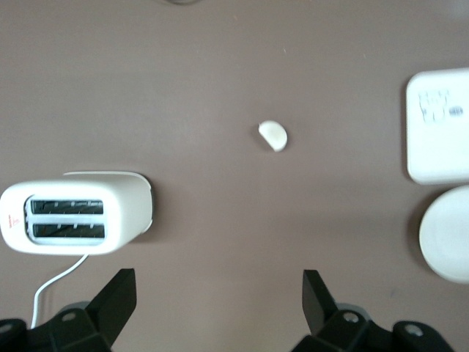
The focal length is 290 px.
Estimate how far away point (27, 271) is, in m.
0.66
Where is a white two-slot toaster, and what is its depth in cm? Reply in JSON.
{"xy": [74, 216], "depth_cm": 51.3}
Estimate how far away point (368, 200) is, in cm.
60.6
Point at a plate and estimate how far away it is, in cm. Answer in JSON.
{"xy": [447, 235], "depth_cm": 59.1}
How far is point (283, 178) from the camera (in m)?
0.61
